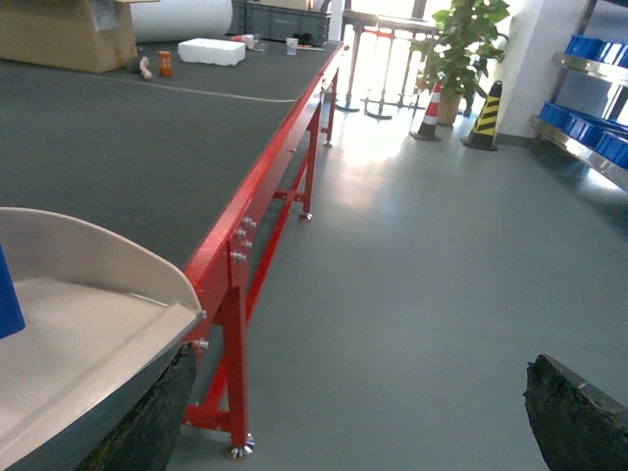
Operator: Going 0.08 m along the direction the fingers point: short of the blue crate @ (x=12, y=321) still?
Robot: Yep.
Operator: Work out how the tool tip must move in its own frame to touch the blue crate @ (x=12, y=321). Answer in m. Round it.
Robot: 0.22 left, 0.10 down, 0.12 forward
